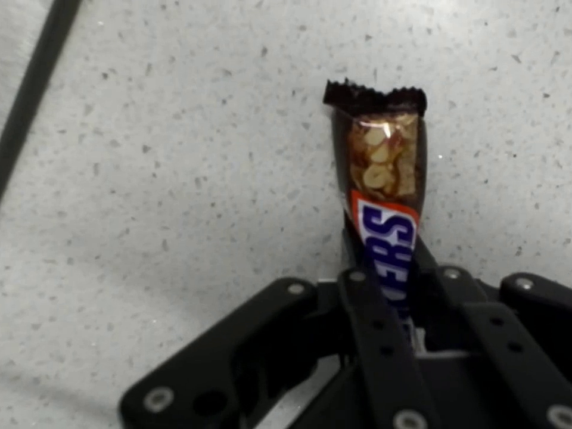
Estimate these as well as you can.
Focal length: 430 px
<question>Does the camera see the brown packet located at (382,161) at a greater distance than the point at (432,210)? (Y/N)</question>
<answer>N</answer>
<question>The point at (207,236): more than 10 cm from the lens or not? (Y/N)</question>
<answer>Y</answer>
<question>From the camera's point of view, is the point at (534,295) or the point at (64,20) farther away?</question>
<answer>the point at (64,20)</answer>
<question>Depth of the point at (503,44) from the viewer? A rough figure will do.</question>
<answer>about 15 cm</answer>
